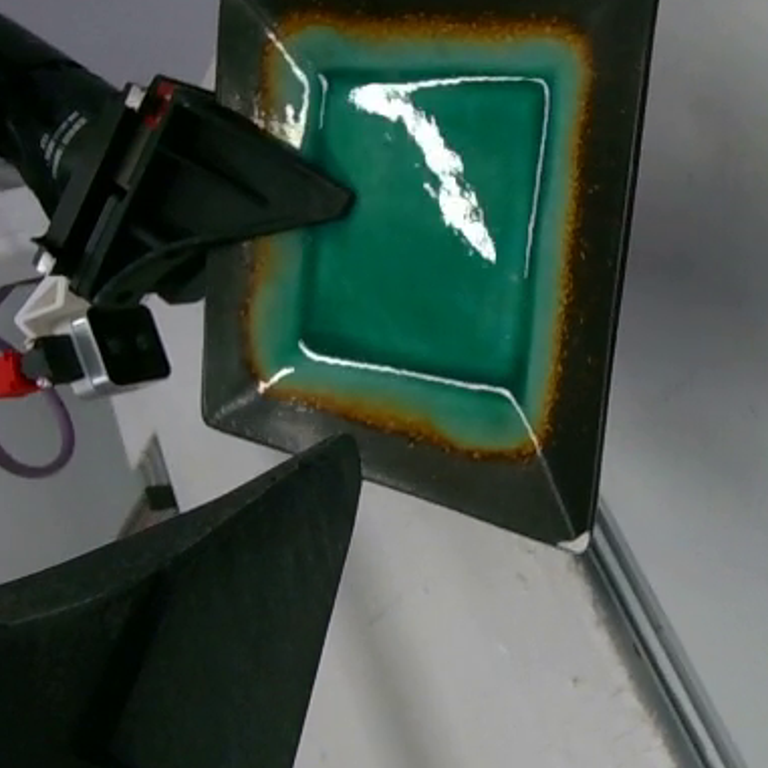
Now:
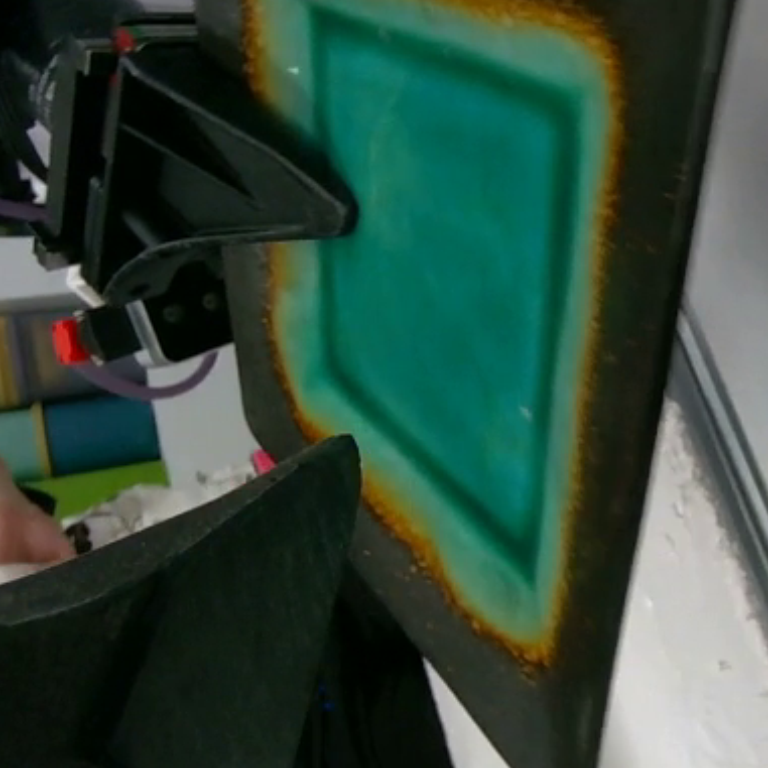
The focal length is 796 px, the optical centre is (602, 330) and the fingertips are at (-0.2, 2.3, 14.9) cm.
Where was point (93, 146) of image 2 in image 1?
[112, 174]
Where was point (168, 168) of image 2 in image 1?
[176, 190]
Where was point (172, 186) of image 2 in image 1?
[176, 205]
